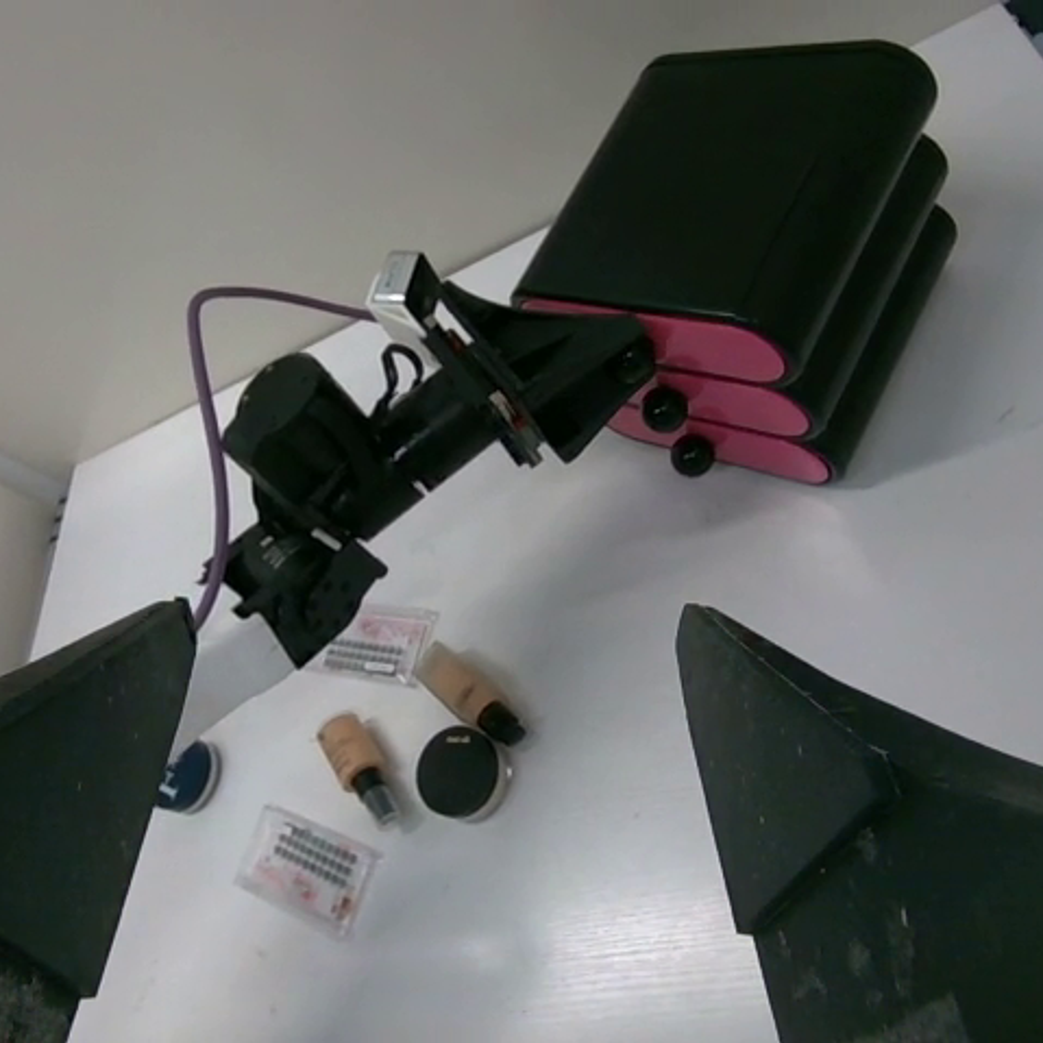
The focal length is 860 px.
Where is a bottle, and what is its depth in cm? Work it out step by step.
Position in the image: (353, 756)
Edge pixels: (334, 720), (392, 822)
Apparent size = √((392 - 334)² + (822 - 720)²) = 117 px
True size ≈ 9.1 cm
Depth = focal length × true size / apparent size = 860 × 9.1 / 117 = 66.9 cm
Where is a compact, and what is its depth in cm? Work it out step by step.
Position in the image: (460, 771)
Edge pixels: (449, 815), (477, 730)
Apparent size = √((477 - 449)² + (815 - 730)²) = 89 px
True size ≈ 5.9 cm
Depth = focal length × true size / apparent size = 860 × 5.9 / 89 = 57.0 cm
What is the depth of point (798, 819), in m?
0.096
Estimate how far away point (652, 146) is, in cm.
53.1
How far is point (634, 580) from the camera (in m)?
0.609
